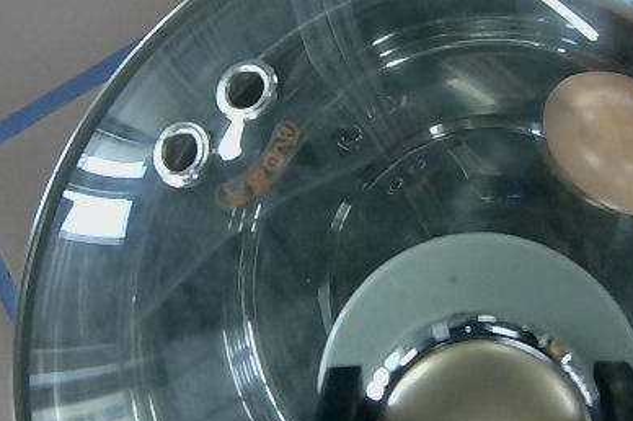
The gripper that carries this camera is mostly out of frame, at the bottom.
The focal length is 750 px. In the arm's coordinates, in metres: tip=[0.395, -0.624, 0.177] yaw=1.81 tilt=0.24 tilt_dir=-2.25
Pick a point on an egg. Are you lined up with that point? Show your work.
Egg: pixel (624, 146)
Going straight down, the gripper lands at: (476, 407)
Error right in the image ≈ 0.043 m
Error up in the image ≈ 0.061 m
Image right, in the arm's axes = (cos(yaw), sin(yaw)) = (cos(1.81), sin(1.81)) = (-0.237, 0.972)
Image up, in the arm's axes = (-sin(yaw), cos(yaw)) = (-0.972, -0.237)
Move = error right × image right + error up × image up = 0.043 × (-0.237, 0.972) + 0.061 × (-0.972, -0.237) = (-0.069, 0.027) m
Goal = tip + move = (0.395, -0.624) + (-0.069, 0.027) = (0.326, -0.597) m
Distance to move = √((-0.069)² + 0.027²) = 0.074 m
Lined up (within 0.02 m)? 0.074 ≥ 0.02, so no
